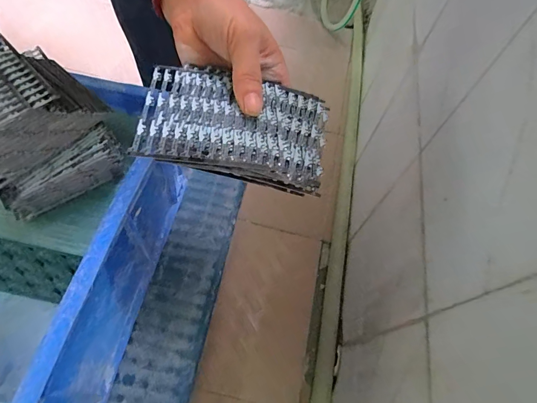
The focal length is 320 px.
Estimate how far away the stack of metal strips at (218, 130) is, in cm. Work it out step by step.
Endpoints: (143, 105), (323, 148)
True size ≈ 13.0 cm
Size in pixels = √((323 - 143)² + (148 - 105)²) = 185 px
Distance = focal length · true size / size in pixels = 320 · 13.0 / 185 = 22.5 cm
